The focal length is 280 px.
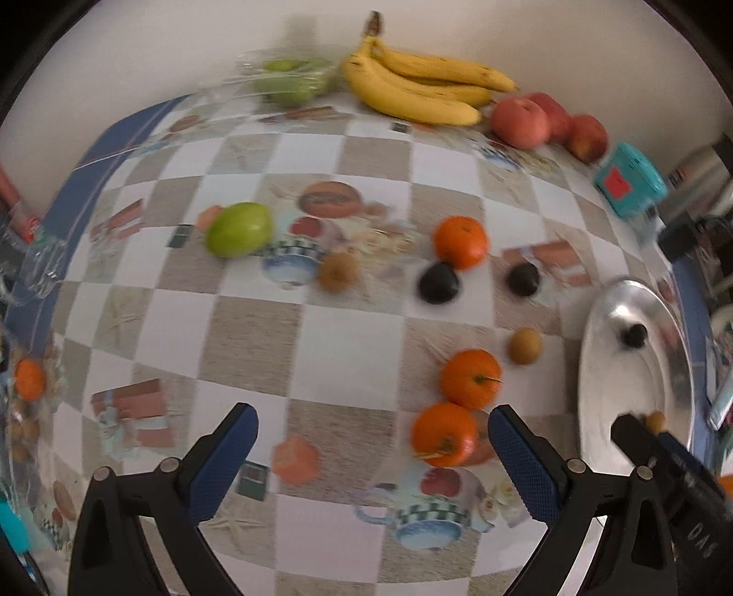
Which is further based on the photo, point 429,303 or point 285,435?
point 429,303

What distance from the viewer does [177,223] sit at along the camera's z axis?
0.20 m

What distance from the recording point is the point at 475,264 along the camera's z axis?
183 mm

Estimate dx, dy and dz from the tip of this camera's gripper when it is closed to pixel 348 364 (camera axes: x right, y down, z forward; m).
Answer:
(-0.014, -0.009, 0.043)

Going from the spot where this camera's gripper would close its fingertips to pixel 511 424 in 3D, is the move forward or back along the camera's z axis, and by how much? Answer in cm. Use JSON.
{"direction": "back", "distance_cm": 4.3}

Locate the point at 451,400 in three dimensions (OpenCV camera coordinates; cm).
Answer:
(4.6, 4.4, 15.4)

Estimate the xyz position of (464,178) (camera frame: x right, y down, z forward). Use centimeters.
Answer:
(8.8, -13.6, 23.1)

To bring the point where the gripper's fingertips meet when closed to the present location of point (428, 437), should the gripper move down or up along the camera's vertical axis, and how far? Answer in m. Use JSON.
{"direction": "down", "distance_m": 0.024}

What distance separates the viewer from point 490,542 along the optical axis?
5.43 inches

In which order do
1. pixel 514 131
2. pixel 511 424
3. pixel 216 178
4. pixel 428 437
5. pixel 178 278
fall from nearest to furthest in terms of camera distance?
pixel 511 424, pixel 428 437, pixel 178 278, pixel 216 178, pixel 514 131

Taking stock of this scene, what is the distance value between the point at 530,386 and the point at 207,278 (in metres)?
0.25

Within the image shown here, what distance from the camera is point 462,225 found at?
0.17m

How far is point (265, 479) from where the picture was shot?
0.14 metres

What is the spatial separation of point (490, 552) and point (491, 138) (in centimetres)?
40.9

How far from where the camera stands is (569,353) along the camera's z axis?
0.609 ft

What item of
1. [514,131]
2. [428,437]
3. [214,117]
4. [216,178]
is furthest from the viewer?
[214,117]

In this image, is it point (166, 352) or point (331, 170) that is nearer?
point (166, 352)

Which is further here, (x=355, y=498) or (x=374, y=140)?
(x=374, y=140)

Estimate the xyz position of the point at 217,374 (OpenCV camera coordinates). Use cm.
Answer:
(-10.2, 3.4, 16.5)

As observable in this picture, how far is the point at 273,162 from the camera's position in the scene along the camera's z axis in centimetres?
22.4

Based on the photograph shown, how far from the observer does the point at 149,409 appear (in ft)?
0.49

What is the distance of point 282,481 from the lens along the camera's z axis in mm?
146

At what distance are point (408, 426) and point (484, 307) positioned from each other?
100 mm

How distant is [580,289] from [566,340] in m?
0.06

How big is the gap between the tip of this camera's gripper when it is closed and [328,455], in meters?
0.06

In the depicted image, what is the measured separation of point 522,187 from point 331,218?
0.655 ft

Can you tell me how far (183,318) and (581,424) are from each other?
28.5 cm
